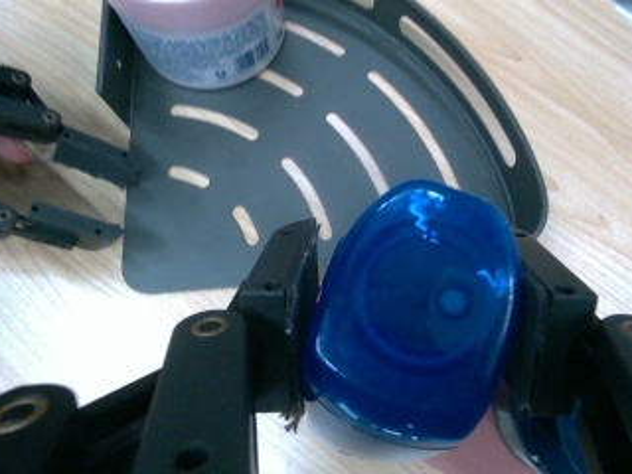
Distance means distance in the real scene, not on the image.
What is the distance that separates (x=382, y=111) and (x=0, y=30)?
0.811 ft

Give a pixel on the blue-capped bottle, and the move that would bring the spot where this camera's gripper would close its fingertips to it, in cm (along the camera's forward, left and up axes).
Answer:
(411, 326), offset (-3.2, 0.1, -1.0)

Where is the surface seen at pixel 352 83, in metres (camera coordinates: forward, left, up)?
(0.269, -0.023, 0.096)

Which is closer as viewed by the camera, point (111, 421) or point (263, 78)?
point (111, 421)

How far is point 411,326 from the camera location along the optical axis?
0.259 ft

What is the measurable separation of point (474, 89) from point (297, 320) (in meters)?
0.23

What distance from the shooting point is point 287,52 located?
0.907 ft

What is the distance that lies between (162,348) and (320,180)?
0.408 feet

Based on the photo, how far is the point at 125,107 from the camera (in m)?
0.26

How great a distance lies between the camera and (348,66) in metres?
0.27

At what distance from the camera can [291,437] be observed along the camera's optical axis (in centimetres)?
21.6

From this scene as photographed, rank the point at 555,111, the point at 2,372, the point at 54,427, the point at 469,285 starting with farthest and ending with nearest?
1. the point at 555,111
2. the point at 2,372
3. the point at 469,285
4. the point at 54,427

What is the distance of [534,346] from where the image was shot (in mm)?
73

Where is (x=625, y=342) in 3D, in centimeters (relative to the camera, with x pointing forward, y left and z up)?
(6.1, -4.7, -1.6)

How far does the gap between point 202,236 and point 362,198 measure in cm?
9.2

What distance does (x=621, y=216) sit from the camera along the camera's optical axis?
0.785 ft

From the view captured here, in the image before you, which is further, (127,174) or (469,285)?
(127,174)

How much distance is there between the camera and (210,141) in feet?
0.86
